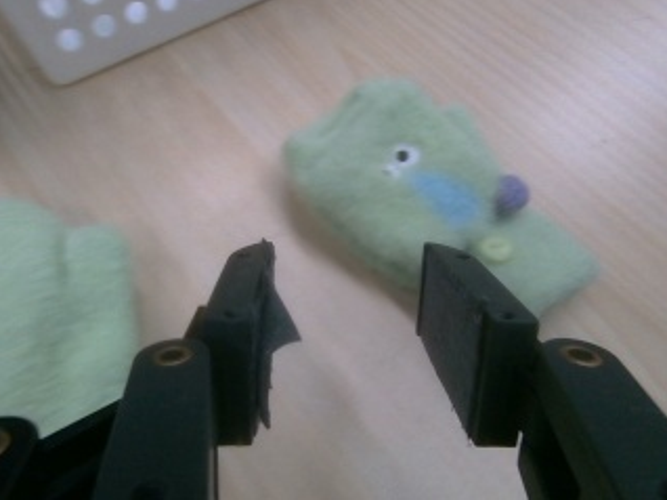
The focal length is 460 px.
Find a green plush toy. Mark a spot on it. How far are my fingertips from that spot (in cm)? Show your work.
Where the fingertips would meet: pixel (341, 283), depth: about 11.2 cm
Green plush toy: pixel (397, 175), depth: about 16.4 cm
Forward = object depth - fingertip depth = 16.4 - 11.2 = 5.2 cm
Right of the fingertips: about 2.5 cm
Down from the fingertips: about -3.5 cm
Total distance = sqrt(forward^2 + right^2 + down^2) = sqrt(5.2^2 + 2.5^2 + (-3.5)^2) = 6.7 cm
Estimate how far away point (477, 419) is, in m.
0.08
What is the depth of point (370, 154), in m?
0.16
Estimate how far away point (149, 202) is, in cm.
17.9
